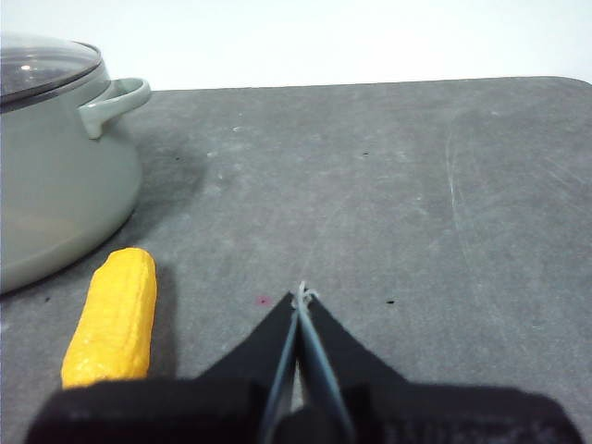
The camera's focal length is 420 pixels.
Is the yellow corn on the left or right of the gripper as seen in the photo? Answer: left
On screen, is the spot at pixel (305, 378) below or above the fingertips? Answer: below
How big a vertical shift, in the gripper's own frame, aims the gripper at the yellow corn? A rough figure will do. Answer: down 7 cm
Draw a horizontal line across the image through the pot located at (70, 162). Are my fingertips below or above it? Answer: below
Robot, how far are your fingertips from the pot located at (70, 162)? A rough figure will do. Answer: 24 cm
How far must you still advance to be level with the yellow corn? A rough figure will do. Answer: 8 cm
